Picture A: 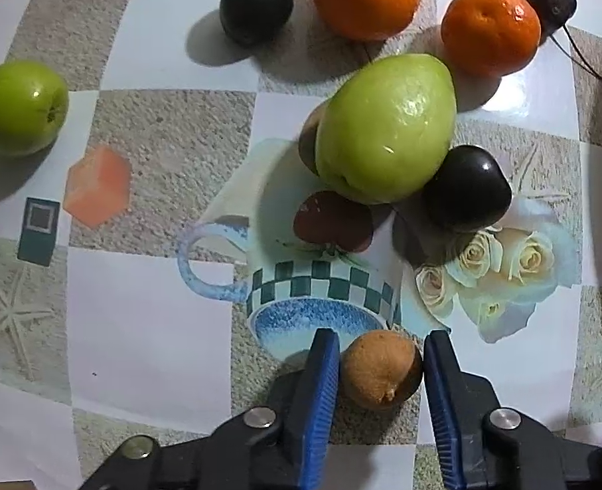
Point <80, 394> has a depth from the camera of thirteen centimetres.
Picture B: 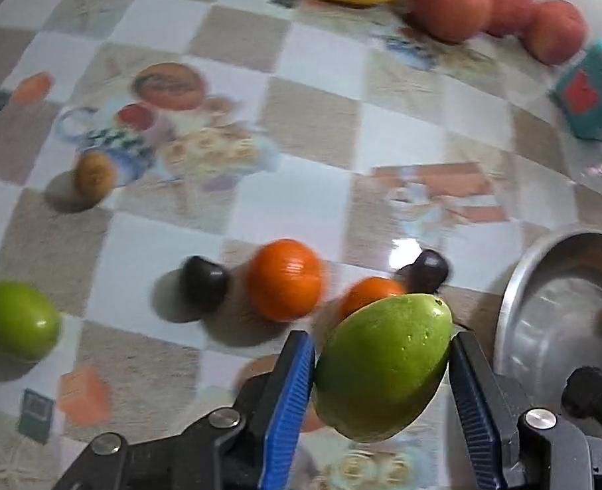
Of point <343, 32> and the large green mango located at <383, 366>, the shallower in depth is the large green mango located at <383, 366>.
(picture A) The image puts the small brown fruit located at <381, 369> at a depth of eleven centimetres.
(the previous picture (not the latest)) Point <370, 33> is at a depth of twelve centimetres.
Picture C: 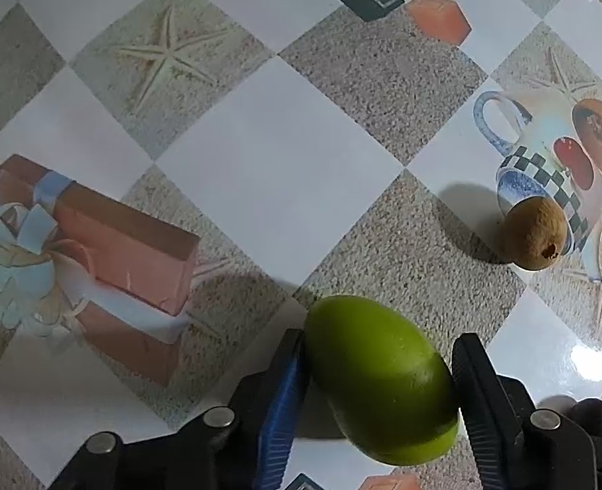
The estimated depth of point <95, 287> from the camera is thirteen centimetres.
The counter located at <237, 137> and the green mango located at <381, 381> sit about nine centimetres from each other.
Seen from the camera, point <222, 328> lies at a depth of thirteen centimetres.
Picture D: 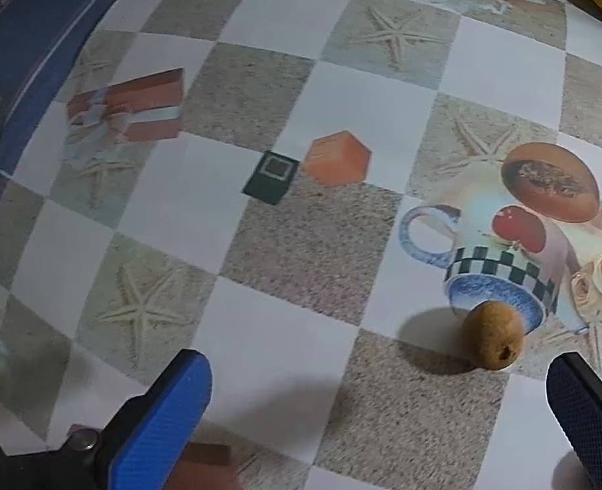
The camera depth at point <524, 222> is sixteen centimetres.
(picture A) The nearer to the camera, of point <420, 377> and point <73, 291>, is point <420, 377>.
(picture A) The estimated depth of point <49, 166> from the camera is fourteen centimetres.
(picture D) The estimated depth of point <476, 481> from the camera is thirteen centimetres.
